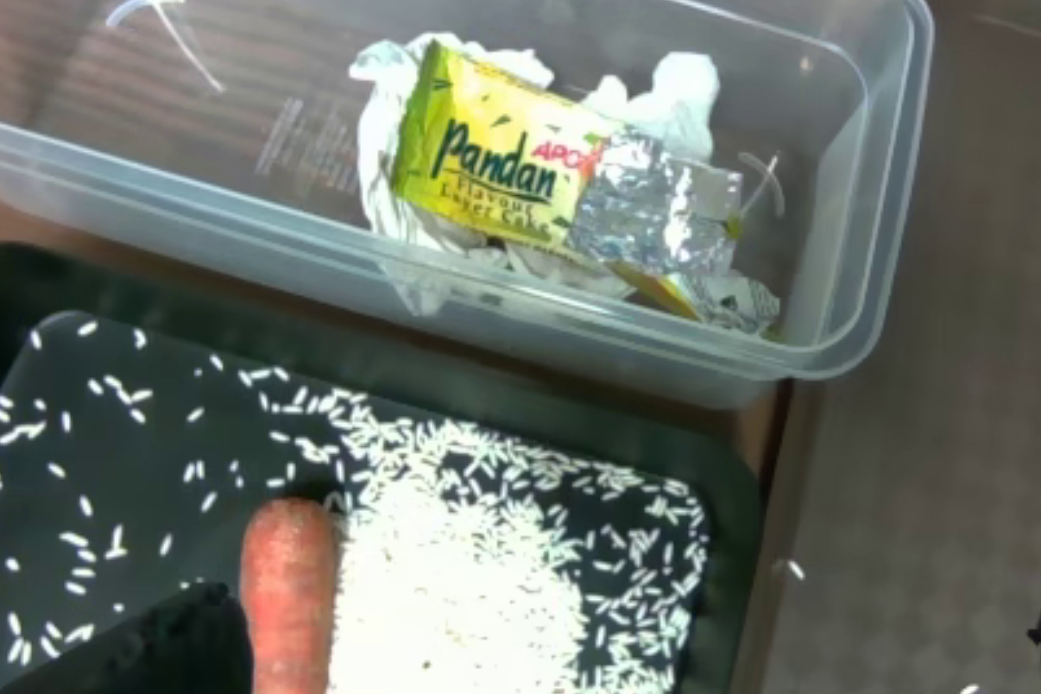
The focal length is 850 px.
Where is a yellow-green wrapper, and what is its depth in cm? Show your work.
Pixel: (498, 141)
Edges: (405, 115), (582, 189)
Span in the image = √((582 − 405)² + (189 − 115)²) = 192 px
Real span ≈ 6.2 cm
Distance from the camera = focal length × real span / span in the image = 850 × 6.2 / 192 = 27.4 cm
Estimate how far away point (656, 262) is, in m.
0.27
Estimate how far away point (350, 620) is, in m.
0.27
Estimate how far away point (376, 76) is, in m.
0.27
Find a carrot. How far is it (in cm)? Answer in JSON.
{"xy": [291, 529], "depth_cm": 25.6}
